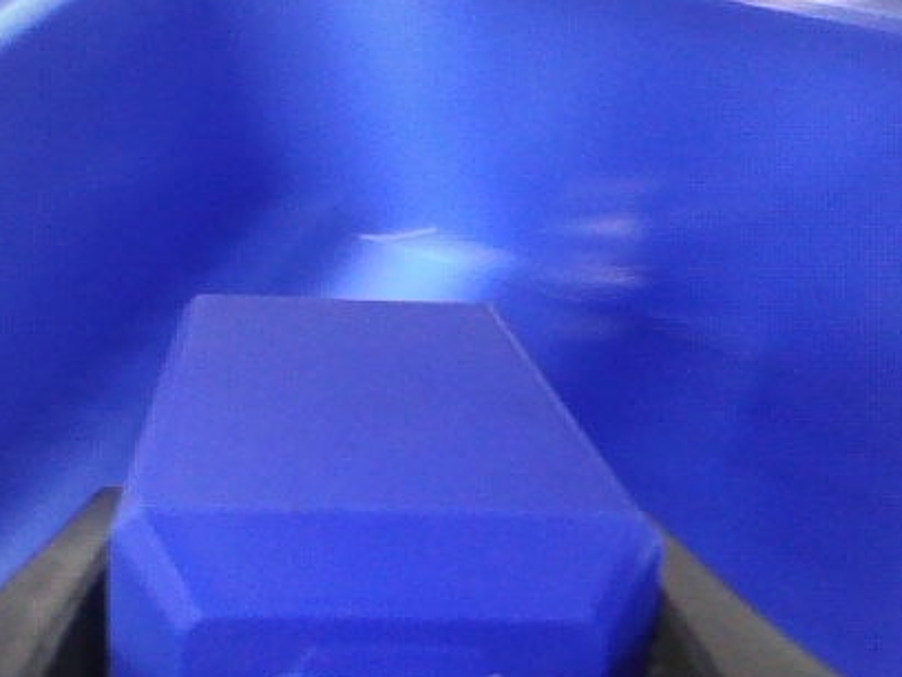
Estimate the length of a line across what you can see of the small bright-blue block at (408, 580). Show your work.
Actual size ≈ 4.7 cm
Edges: (109, 580), (657, 580)
Size in pixels = 657 - 109 = 548 px
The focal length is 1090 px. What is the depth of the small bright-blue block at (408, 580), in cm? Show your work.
Depth = focal length · actual size / size in pixels = 1090 · 4.7 / 548 = 9.3 cm
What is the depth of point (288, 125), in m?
0.501
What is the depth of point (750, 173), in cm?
42.7
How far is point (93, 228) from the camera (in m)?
0.422
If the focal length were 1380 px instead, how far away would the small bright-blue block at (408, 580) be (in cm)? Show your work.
Depth = focal length · actual size / size in pixels = 1380 · 4.7 / 548 = 11.8 cm
